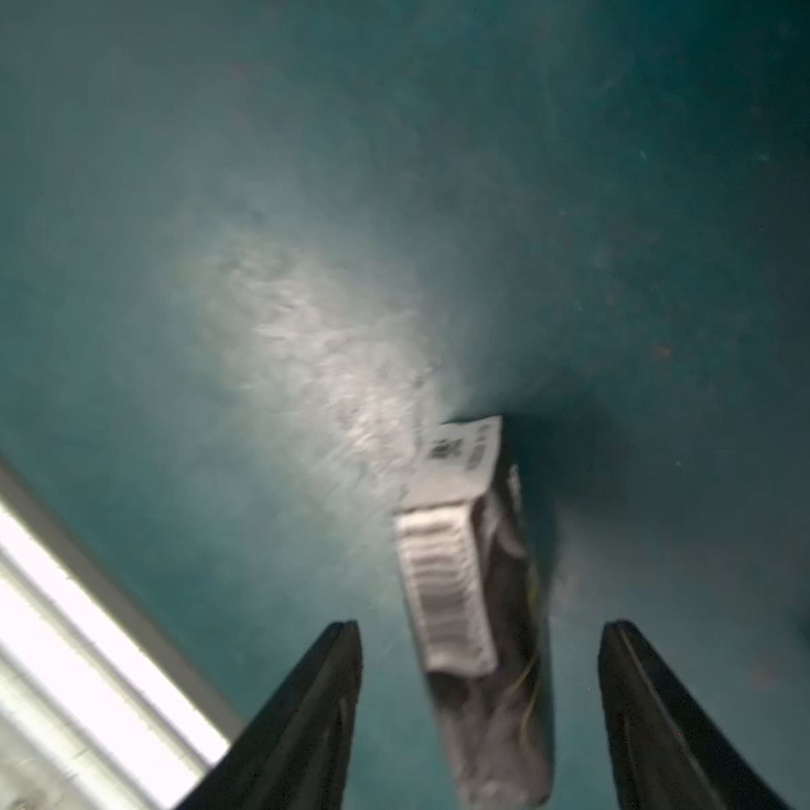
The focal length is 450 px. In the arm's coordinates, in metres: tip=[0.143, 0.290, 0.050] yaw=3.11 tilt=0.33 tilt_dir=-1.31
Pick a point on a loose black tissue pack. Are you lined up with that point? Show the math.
Loose black tissue pack: at (471, 560)
Going straight down, the gripper lands at: (460, 660)
Error right in the image ≈ 0.003 m
Error up in the image ≈ 0.027 m
Image right, in the arm's axes = (cos(yaw), sin(yaw)) = (cos(3.11), sin(3.11)) = (-1.000, 0.032)
Image up, in the arm's axes = (-sin(yaw), cos(yaw)) = (-0.032, -1.000)
Move = error right × image right + error up × image up = 0.003 × (-1.000, 0.032) + 0.027 × (-0.032, -1.000) = (-0.004, -0.027) m
Target = tip + move = (0.143, 0.290) + (-0.004, -0.027) = (0.139, 0.263) m
Length of the move = √((-0.004)² + (-0.027)²) = 0.027 m
Lined up (within 0.02 m)? 0.027 ≥ 0.02, so no
